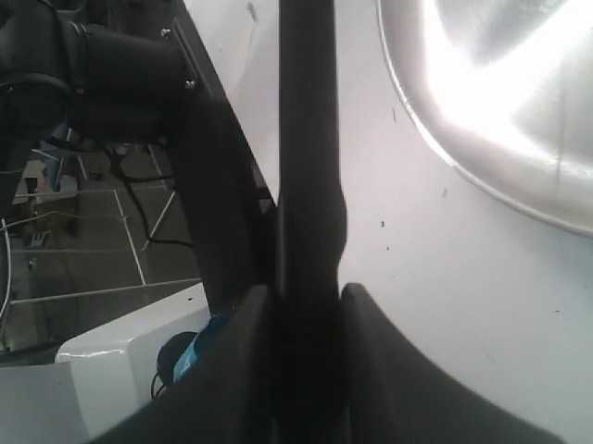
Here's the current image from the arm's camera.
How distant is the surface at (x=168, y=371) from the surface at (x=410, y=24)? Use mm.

Around 463 mm.

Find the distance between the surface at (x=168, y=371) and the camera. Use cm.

Around 53.5 cm.

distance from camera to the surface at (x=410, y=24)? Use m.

Around 0.242 m.

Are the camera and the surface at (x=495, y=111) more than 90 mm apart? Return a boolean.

True

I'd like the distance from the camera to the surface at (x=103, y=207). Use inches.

Around 112.4 in.

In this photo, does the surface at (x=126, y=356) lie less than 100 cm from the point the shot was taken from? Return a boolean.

True

